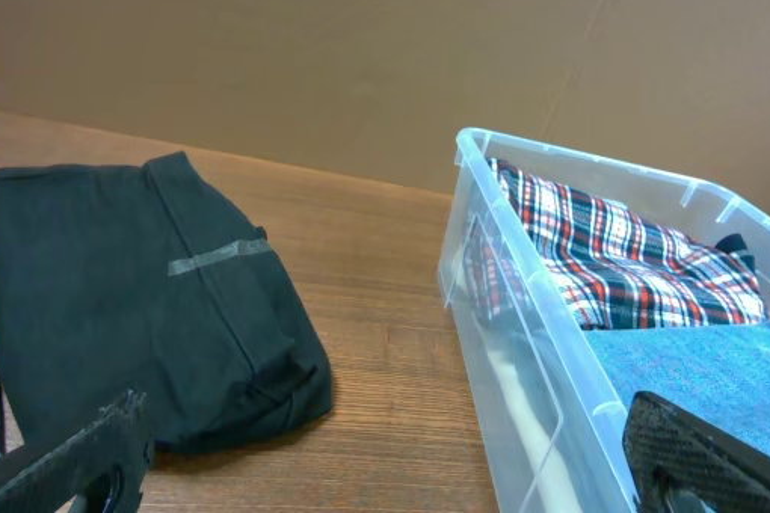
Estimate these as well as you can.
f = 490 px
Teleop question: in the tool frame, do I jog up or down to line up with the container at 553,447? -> Down.
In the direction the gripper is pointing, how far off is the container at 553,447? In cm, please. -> 8.4 cm.
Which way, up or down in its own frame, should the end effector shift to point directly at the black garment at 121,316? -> Down.
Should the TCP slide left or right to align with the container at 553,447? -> Right.
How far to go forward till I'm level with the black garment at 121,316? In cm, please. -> 16.0 cm.
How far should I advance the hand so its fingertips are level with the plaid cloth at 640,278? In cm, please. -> 23.6 cm.
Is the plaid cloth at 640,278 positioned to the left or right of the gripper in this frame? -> Right.
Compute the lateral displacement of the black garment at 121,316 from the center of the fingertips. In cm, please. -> Left: 15.4 cm.
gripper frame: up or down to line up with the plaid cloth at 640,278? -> Down.
